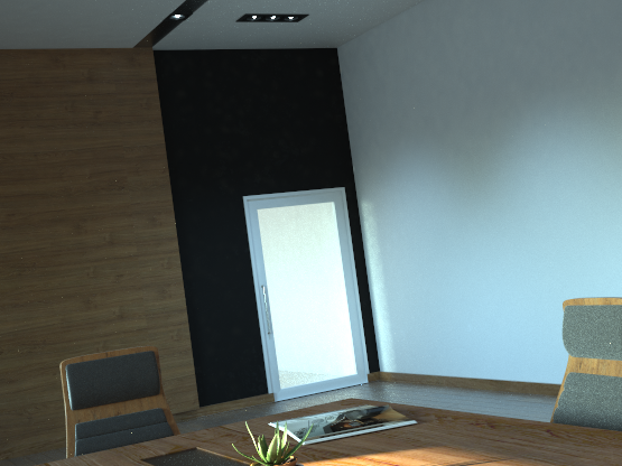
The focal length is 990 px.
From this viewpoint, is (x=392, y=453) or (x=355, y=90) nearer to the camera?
(x=392, y=453)

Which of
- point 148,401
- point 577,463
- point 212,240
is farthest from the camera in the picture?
point 212,240

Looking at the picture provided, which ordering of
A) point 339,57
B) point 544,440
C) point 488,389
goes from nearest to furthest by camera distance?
point 544,440 → point 488,389 → point 339,57

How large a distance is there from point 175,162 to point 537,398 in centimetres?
431

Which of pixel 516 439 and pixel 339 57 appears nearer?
pixel 516 439

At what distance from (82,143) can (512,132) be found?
13.4ft

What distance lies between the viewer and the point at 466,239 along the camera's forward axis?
9183 millimetres

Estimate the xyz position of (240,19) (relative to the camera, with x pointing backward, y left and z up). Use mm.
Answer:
(-9285, 649, 1979)

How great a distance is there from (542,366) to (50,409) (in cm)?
448

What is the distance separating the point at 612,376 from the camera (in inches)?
128

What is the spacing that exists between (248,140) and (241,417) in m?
2.88

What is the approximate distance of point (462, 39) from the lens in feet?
29.3

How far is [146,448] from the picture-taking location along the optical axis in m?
3.54

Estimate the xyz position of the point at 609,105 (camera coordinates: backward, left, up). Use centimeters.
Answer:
(-734, -224, 96)

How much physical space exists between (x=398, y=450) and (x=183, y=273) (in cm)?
736

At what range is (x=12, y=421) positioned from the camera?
9.15 m

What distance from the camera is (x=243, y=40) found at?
10183mm

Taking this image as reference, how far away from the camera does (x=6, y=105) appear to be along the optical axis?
9.36 m

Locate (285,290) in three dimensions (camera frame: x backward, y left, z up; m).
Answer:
(-10.54, 0.27, -0.61)

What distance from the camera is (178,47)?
33.3 feet

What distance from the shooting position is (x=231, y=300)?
10250 mm

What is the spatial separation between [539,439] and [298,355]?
7.90 meters

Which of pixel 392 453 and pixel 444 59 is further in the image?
pixel 444 59
